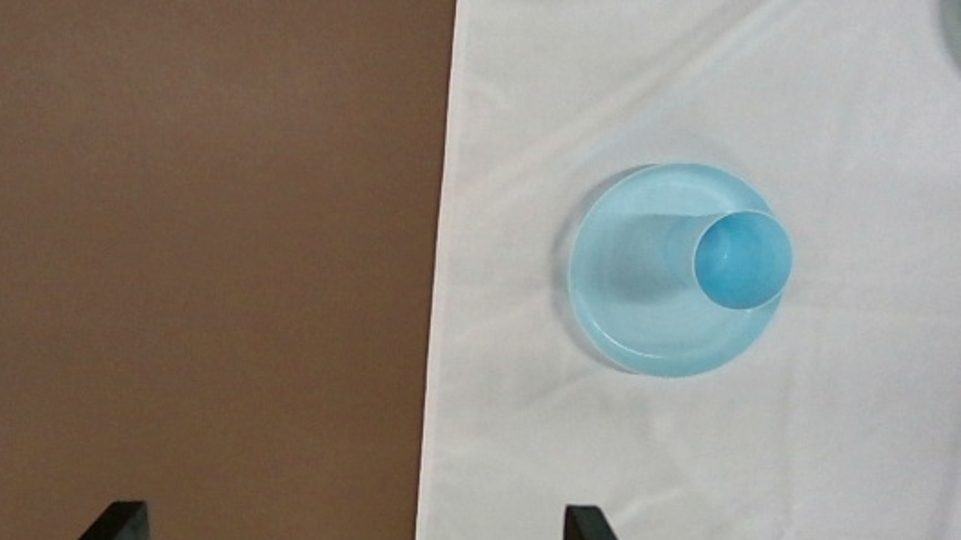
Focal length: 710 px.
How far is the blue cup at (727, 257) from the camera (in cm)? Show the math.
True size: about 7.3 cm
Edges: (727, 213), (727, 308)
Size in pixels = 308 - 213 = 95 px
Depth = focal length * true size / size in pixels = 710 * 7.3 / 95 = 54.6 cm
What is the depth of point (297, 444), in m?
0.644
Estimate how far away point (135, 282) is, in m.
0.624
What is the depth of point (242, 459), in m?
0.648
